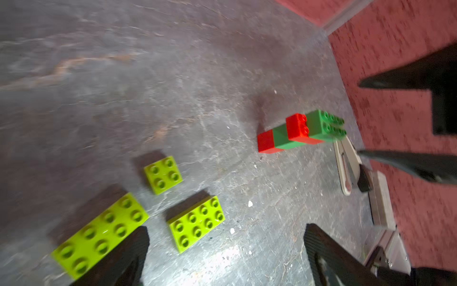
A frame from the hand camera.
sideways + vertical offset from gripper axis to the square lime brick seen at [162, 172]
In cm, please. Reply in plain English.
It's 7.1 cm to the left and 2.1 cm down in the gripper's frame.
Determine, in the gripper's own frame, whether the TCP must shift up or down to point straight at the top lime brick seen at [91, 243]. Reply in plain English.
To aim directly at the top lime brick seen at [91, 243], the end effector must shift, in its own frame, down.
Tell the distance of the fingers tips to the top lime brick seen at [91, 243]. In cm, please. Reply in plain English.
It's 12.4 cm.
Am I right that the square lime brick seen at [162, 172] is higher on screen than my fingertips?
Yes.
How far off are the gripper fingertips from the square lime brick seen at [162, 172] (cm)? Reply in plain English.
Something like 11.2 cm.
